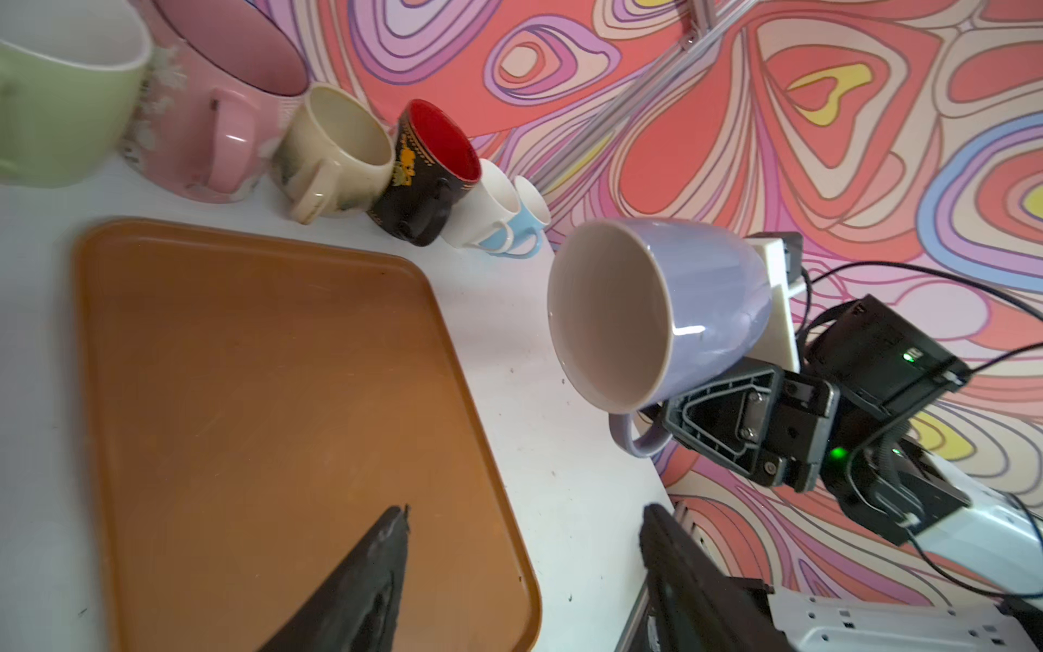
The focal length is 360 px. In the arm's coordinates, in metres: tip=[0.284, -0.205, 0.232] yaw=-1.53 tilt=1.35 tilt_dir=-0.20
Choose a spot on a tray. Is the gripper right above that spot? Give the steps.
Tray: pixel (253, 368)
Spot straight below the gripper: (228, 626)
Offset right in the image ≈ -0.053 m (measured in the arm's xy plane; from this camera angle, the point appears right of the landing spot)
Offset up in the image ≈ 0.133 m
Image right, in the arm's axes = (cos(yaw), sin(yaw)) = (cos(-1.53), sin(-1.53)) = (0.041, -0.999)
Image up, in the arm's axes = (-sin(yaw), cos(yaw)) = (0.999, 0.041)
Move = offset right * image right + offset up * image up = -0.053 * (0.041, -0.999) + 0.133 * (0.999, 0.041) = (0.131, 0.058) m
New position = tip + move = (0.284, -0.205) + (0.131, 0.058) = (0.415, -0.147) m
Length of the move = sqrt(0.131^2 + 0.058^2) = 0.143 m
Lined up (within 0.02 m)? 0.143 >= 0.02, so no
